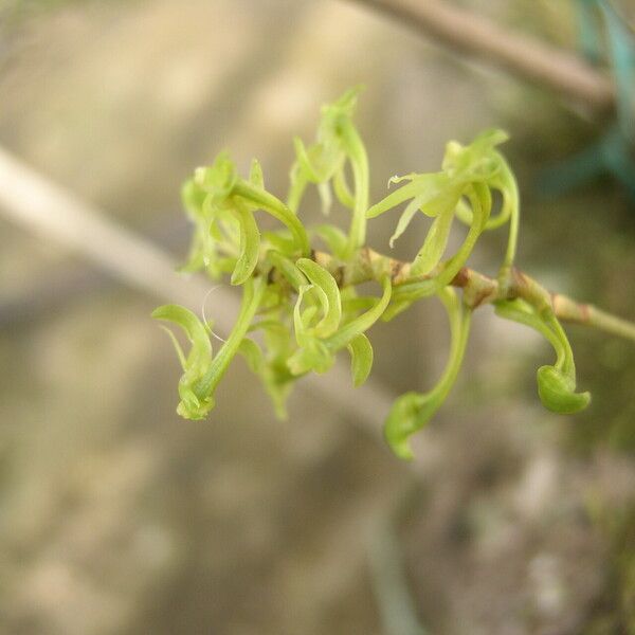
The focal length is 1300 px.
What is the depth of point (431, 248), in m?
0.11
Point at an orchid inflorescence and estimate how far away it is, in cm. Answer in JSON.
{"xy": [326, 284], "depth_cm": 10.5}
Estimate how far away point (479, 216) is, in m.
0.11
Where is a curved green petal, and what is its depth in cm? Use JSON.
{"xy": [360, 359], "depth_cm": 10.6}
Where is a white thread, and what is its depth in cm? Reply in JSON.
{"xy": [203, 311], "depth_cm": 11.6}
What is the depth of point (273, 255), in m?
0.11
